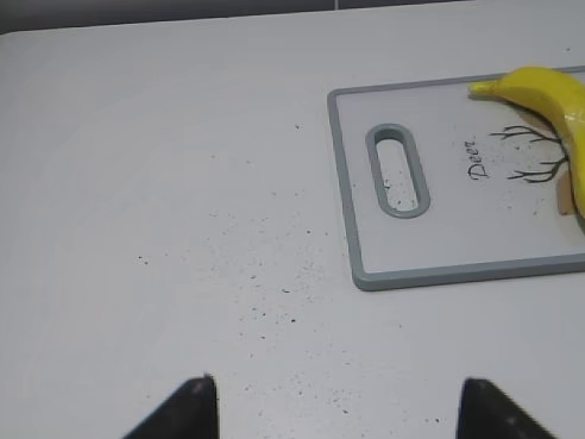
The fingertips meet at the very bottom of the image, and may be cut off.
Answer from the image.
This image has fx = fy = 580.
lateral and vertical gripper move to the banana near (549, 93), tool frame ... right 18cm, up 4cm
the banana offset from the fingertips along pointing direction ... 39cm
